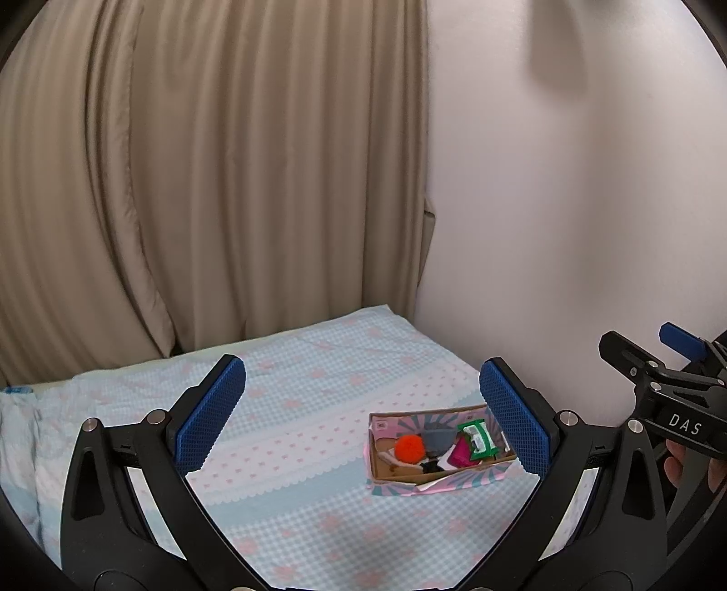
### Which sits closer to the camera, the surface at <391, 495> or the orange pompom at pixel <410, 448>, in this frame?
The surface at <391, 495>.

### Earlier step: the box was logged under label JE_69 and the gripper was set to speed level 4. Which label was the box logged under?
The box was logged under label JE_69.

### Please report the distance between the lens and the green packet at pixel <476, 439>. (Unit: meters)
0.499 m.

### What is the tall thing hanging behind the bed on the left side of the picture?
It is a beige curtain.

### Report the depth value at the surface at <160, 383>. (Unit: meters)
0.658 m.

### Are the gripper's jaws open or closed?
Open

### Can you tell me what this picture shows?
A black gripper with blue pads is held over a bed with a pale blue and white patterned cover, where an open box of small colourful items sits near a beige curtain and a plain wall.

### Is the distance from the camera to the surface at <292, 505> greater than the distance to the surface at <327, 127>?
No.

